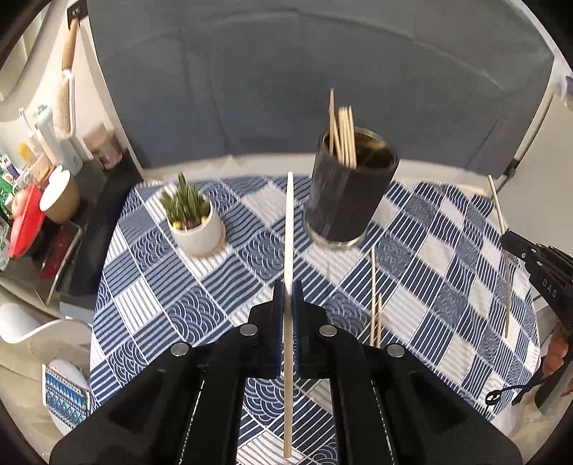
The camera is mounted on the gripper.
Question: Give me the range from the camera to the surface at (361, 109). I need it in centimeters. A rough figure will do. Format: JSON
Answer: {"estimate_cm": 38}

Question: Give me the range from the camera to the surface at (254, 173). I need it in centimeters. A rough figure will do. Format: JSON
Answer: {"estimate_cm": 51}

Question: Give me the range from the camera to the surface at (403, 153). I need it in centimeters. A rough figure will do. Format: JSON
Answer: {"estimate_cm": 48}

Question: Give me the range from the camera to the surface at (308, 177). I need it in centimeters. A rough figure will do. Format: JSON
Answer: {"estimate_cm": 44}

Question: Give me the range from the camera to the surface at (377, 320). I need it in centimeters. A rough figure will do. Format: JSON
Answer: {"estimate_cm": 29}

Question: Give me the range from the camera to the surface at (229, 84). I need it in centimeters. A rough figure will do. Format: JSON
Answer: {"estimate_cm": 32}

